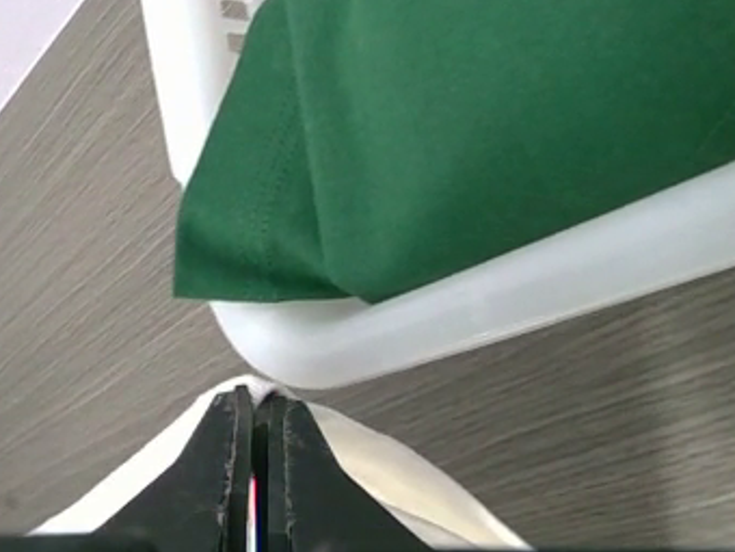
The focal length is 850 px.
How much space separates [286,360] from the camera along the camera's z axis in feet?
0.60

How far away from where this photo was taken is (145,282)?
407 millimetres

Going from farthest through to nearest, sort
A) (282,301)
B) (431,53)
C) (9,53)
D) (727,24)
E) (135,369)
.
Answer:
(9,53)
(135,369)
(282,301)
(431,53)
(727,24)

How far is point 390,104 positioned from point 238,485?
0.298 ft

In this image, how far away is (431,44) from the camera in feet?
0.51

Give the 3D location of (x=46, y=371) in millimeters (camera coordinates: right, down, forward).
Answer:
(-188, 56, 479)

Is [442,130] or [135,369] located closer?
[442,130]

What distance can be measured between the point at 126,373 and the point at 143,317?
0.109 ft

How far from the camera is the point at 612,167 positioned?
0.468 ft

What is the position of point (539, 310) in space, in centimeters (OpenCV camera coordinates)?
(2.8, 0.6, 14.1)

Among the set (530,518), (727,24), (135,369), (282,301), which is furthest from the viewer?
(135,369)

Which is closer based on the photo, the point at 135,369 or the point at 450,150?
the point at 450,150

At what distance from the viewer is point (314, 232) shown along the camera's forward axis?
0.18m

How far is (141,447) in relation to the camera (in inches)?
16.04

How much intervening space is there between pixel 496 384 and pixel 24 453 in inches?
13.60

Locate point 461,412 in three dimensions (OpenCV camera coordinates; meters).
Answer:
(0.030, 0.044, 0.277)

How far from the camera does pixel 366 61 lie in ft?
0.55

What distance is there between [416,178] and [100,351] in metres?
0.32

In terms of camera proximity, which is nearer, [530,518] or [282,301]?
[282,301]

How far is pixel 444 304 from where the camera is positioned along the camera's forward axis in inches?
6.05

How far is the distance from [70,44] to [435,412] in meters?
0.31

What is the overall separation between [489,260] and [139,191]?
29.4cm

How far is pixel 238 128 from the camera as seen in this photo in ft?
0.63
